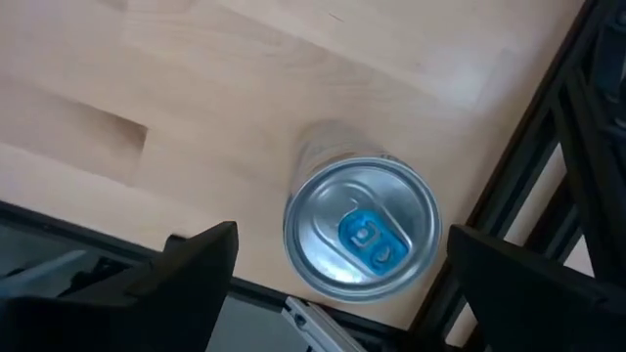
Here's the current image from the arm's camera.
Q: From fingertips to the blue-tabbed can at (362, 230), what's the distance? I need it in cm. Just the number.
A: 0.8
